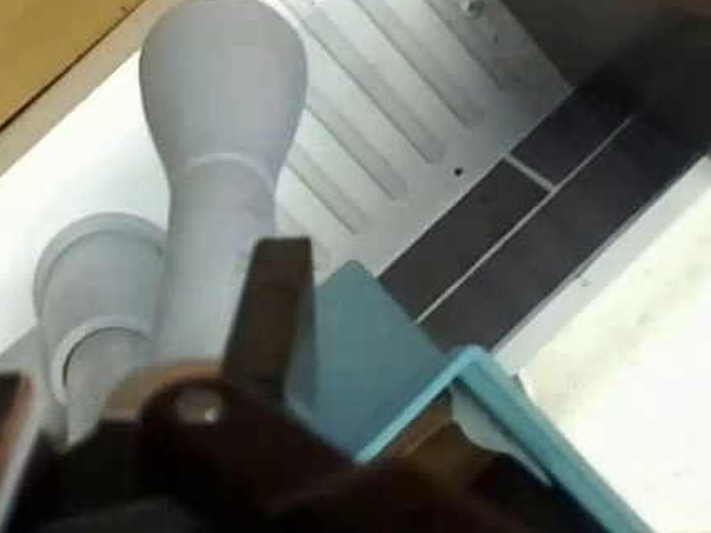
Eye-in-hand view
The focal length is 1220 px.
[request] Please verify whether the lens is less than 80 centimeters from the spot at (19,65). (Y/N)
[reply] Y.
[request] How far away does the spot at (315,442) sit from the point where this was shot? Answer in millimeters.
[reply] Its depth is about 108 millimeters.
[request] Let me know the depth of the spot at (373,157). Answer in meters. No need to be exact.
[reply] The camera is 0.41 meters from the spot at (373,157).
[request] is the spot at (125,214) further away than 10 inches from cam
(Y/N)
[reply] Y.
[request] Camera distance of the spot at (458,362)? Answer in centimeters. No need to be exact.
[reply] Approximately 26 centimeters.
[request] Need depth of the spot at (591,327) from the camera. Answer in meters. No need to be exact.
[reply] 0.40 meters.
